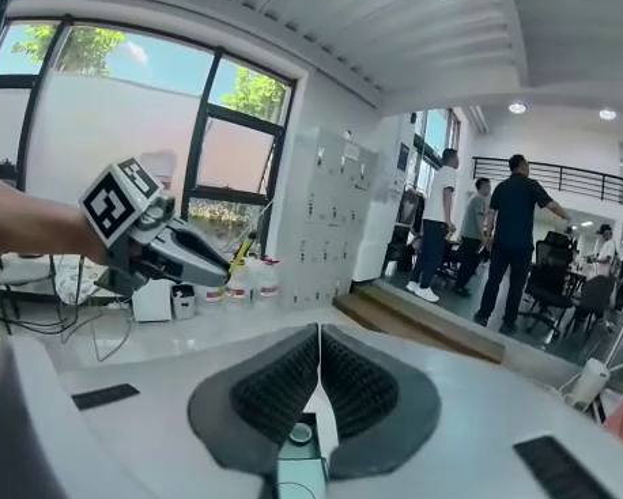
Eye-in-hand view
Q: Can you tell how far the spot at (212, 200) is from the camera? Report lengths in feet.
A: It's roughly 8.2 feet from the lens.
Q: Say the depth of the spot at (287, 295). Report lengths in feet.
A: Roughly 8.4 feet.
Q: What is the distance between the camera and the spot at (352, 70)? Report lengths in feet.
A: 7.9 feet, roughly.
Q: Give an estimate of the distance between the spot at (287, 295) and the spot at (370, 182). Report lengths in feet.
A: About 6.3 feet, straight-line.
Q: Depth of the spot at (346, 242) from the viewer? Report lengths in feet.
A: Roughly 9.2 feet.
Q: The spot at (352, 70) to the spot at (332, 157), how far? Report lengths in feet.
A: It's about 5.6 feet.
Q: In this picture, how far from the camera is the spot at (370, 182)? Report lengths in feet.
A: Somewhere near 9.0 feet.
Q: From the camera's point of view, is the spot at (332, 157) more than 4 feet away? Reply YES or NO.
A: YES
